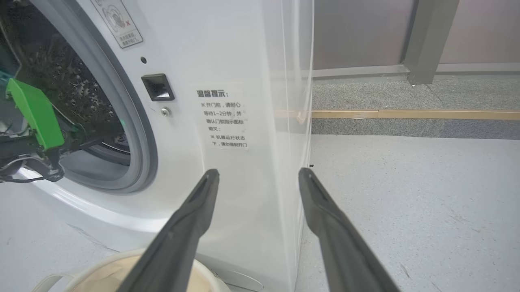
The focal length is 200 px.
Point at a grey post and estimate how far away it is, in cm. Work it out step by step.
Location: (430, 40)
Opposite edges: (410, 36), (445, 44)
Apparent size = √((445 - 410)² + (44 - 36)²) = 36 px
Real size ≈ 14.4 cm
Depth = focal length · real size / apparent size = 200 · 14.4 / 36 = 80.0 cm
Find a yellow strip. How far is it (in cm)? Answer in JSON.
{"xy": [406, 114], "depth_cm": 75.0}
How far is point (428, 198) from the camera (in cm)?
58.4
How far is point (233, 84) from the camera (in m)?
0.13
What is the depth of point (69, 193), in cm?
38.3
